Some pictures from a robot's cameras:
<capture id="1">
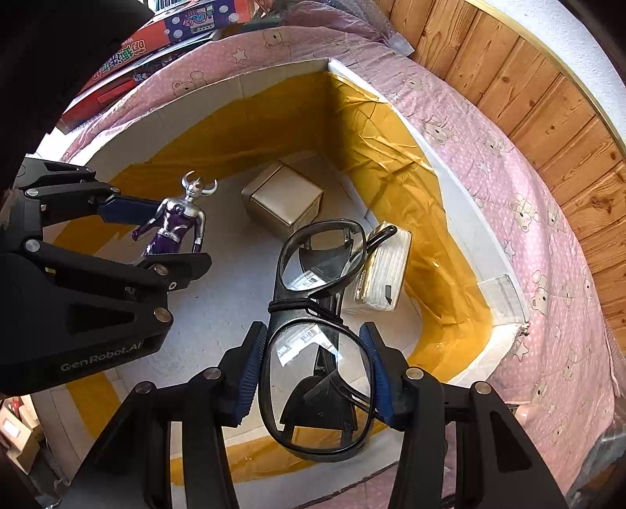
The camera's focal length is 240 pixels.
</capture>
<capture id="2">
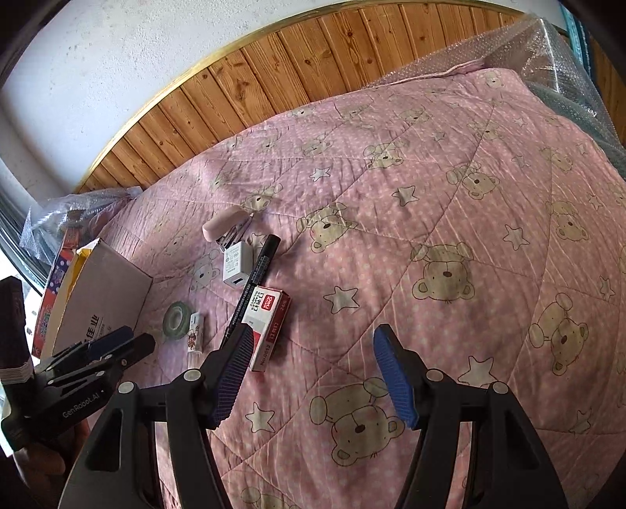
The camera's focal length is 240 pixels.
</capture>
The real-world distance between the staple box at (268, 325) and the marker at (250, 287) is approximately 53 millimeters.
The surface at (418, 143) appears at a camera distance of 274 millimeters.
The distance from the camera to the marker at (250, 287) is 225 millimeters.
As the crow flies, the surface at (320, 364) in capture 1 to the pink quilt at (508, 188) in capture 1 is 382 millimeters.
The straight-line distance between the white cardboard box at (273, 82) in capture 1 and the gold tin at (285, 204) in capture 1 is 97 millimeters.
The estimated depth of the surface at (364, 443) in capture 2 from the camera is 129 millimeters.
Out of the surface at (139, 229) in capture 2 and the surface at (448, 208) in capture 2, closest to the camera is the surface at (448, 208) in capture 2.
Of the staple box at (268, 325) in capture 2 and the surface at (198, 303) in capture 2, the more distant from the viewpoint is the surface at (198, 303) in capture 2.
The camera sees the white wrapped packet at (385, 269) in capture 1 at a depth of 138 millimeters.
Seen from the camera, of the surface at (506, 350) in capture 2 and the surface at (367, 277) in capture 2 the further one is the surface at (367, 277) in capture 2.
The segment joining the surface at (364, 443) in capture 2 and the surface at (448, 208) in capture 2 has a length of 217 millimeters.
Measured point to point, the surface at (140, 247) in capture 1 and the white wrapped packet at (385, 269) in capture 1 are 229 millimeters apart.
